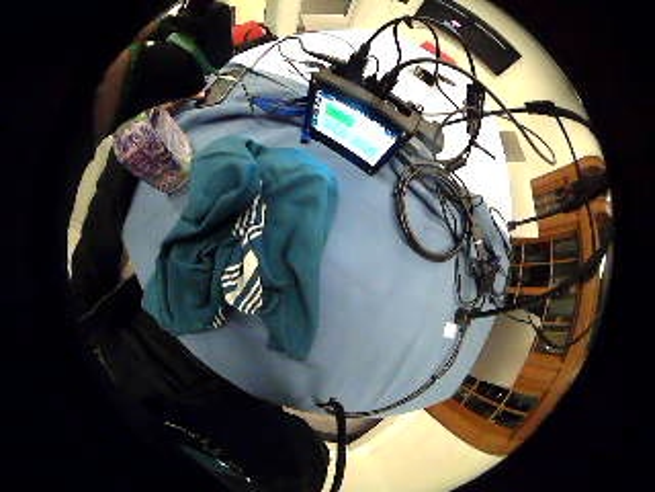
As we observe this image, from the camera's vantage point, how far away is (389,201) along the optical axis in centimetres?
21.3

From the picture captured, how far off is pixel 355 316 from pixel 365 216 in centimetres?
12.8

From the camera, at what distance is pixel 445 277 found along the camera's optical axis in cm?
21.2

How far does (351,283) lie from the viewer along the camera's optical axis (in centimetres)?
17.9

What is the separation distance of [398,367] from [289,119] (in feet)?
1.353

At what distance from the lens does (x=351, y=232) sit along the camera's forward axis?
19.2cm

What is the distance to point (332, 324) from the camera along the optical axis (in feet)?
0.542

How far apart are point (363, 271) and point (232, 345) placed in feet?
0.574

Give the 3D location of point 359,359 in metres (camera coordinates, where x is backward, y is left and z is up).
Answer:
(-0.161, -0.034, -0.156)

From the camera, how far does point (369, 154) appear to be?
0.188 meters

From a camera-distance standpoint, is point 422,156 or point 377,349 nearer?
point 377,349

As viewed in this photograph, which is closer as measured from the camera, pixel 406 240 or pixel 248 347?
pixel 248 347

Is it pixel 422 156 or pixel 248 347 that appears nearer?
pixel 248 347

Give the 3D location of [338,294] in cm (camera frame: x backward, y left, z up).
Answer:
(-17.4, -0.7, -6.7)

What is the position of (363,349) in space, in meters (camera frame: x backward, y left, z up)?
(-0.165, -0.039, -0.142)

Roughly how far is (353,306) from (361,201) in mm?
135

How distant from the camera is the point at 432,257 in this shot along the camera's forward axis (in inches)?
8.11

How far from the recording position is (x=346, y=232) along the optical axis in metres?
0.191

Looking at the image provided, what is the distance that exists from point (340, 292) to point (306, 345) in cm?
7.1

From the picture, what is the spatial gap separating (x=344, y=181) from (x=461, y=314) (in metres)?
0.309

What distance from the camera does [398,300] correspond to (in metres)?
0.188
